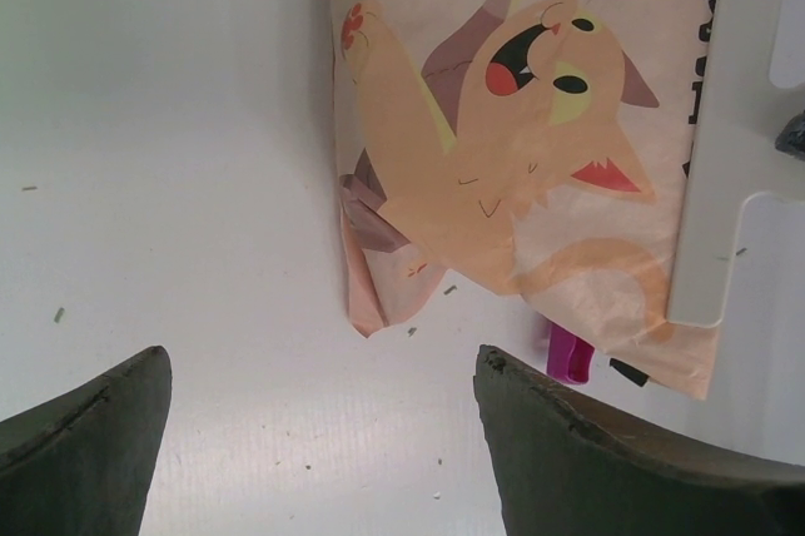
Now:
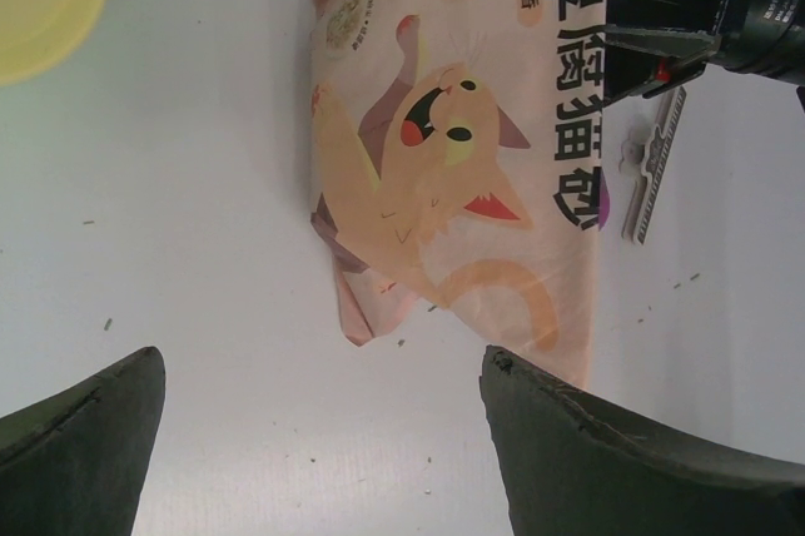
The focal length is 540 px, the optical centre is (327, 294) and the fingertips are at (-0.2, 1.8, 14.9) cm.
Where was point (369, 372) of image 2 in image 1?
[376, 365]
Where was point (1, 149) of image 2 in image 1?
out of view
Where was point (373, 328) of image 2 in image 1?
[388, 316]
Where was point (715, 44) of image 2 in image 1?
out of view
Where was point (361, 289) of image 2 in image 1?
[385, 272]
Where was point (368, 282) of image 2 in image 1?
[397, 263]
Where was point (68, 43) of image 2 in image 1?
out of view
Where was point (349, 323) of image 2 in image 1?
[358, 311]
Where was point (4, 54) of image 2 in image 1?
out of view
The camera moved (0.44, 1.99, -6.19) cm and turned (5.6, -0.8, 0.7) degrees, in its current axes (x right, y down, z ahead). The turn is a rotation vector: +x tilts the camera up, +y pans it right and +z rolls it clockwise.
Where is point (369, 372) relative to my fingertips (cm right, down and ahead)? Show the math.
Same point in image 1: (376, 365)
Lens distortion: small
Without the rotation = (376, 365) rotated by (-5.6, 0.8, -0.7) degrees = (386, 419)
Shift in y = 419 − 372 = 47 px
Pixels from centre = 419 − 294 = 125 px
Depth = (focal length × move down − pixels from centre × move ahead) / shift = (540 × 1.99 − 125 × (-6.19)) / 47 = (1074.6 − (-773.75)) / 47 = 1848.35 / 47 = 39.3 cm
Right of the camera = (x − centre x) × depth / focal length = (369 − 327) × 39.3 / 540 = 3.1 cm
Down from the camera = (y − centre y) × depth / focal length = (372 − 294) × 39.3 / 540 = 5.7 cm
Offset = (right, down, depth) − fingertips = (3.1, 5.7, 39.3) − (-0.2, 1.8, 14.9) = (3.3, 3.9, 24.4) cm
Between the fingers? no
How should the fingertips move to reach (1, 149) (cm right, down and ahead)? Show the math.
Same point in image 1: out of view, so can't triangulate
Depth by eye ≈ 31.0 cm
Right of the camera ≈ -18.9 cm
Down from the camera ≈ -8.4 cm
Offset = (right, down, depth) − fingertips = (-18.9, -8.4, 31.0) − (-0.2, 1.8, 14.9) = (-18.7, -10.2, 16.1) cm
Between the fingers? no
